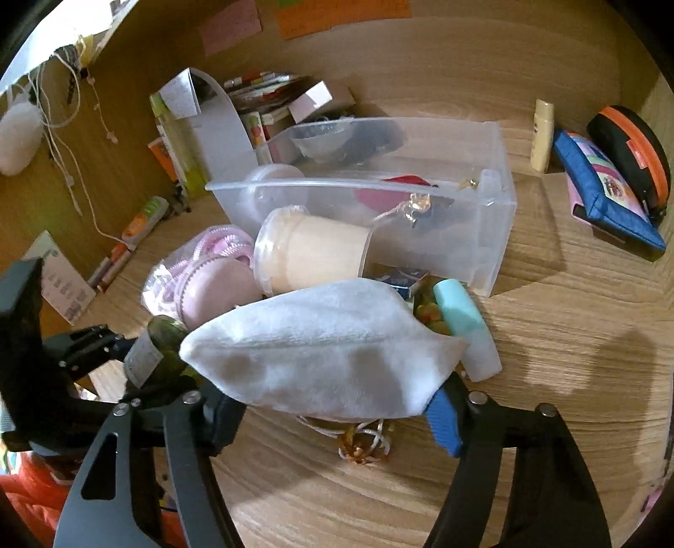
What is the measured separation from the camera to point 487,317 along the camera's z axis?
149 millimetres

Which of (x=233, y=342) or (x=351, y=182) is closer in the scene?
(x=233, y=342)

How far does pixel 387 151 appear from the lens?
27.4 centimetres

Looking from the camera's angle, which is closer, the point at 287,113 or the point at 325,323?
the point at 325,323

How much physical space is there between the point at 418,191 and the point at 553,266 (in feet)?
0.467

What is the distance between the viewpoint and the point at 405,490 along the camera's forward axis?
3.74 inches

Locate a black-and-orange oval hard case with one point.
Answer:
[632,147]

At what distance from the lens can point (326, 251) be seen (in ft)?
0.484

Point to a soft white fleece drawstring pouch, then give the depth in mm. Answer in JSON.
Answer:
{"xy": [324, 358], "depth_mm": 86}

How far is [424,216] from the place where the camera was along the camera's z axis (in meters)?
0.143

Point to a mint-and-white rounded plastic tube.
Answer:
(463, 332)

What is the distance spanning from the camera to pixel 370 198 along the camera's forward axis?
0.152 meters

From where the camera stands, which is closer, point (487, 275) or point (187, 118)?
point (487, 275)

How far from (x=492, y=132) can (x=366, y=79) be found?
21.5 cm

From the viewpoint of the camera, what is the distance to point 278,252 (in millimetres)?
150

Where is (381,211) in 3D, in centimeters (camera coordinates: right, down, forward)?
(3.0, -4.3, 15.7)

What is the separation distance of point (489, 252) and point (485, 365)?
66mm

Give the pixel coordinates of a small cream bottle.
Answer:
(543, 135)

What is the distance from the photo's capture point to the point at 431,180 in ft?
0.883

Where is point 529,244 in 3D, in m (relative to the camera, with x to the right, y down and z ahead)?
(0.171, -0.031, 0.178)

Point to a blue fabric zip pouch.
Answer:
(607, 197)

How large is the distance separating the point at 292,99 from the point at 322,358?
386 millimetres
